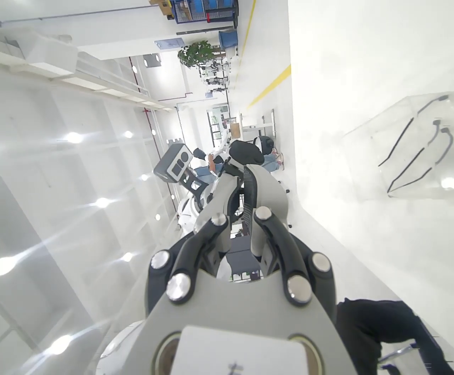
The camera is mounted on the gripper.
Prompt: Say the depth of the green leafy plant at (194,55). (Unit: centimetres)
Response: ~476.6 centimetres

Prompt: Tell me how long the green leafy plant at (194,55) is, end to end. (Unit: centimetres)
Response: ~110.2 centimetres

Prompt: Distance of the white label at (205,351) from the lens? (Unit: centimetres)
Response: ~4.4 centimetres

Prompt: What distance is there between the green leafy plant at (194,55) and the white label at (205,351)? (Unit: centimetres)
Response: ~614.4 centimetres

